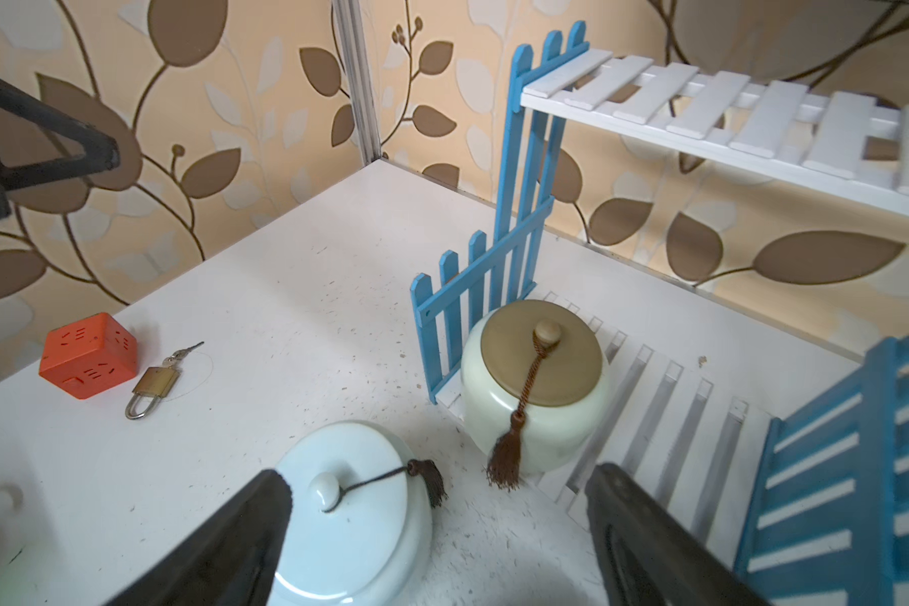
| end effector lateral offset to the blue picket fence at (796, 579) (centimetres; count left as positive) | -23 |
| the blue picket fence at (796, 579) depth along approach from fingertips (centimetres) | 6 |
| fingertip-to-lid knob at (324, 487) distance (centimetres) | 16 |
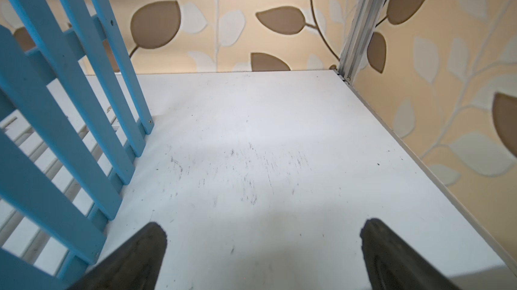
| end effector lateral offset to the blue picket fence (centimetres; count left as positive) | +14 |
| the blue picket fence depth along approach from fingertips (centimetres) | 3 |
